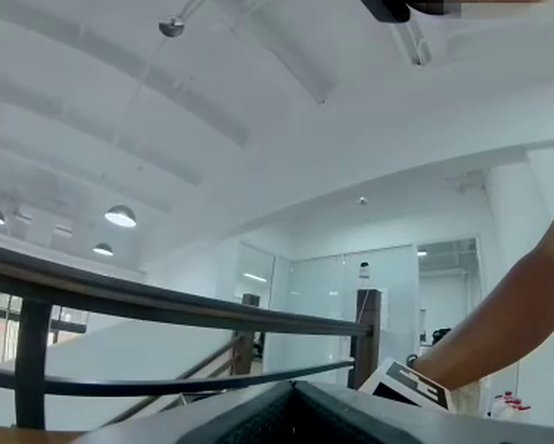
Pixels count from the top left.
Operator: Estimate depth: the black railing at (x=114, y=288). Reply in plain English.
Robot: The estimated depth of the black railing at (x=114, y=288) from the camera is 0.418m.
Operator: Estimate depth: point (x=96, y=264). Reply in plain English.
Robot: The estimated depth of point (x=96, y=264) from the camera is 5.998m.
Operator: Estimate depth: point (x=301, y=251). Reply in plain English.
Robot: The estimated depth of point (x=301, y=251) from the camera is 5.267m.
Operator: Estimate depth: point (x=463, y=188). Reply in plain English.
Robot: The estimated depth of point (x=463, y=188) from the camera is 3.361m.
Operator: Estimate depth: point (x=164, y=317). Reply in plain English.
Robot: The estimated depth of point (x=164, y=317) from the camera is 0.489m.
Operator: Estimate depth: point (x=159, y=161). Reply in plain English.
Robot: The estimated depth of point (x=159, y=161) from the camera is 4.509m.
